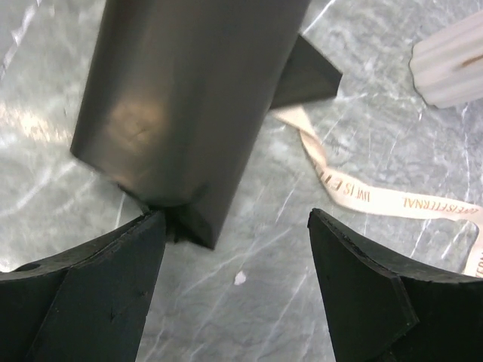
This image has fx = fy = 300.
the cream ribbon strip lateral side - right
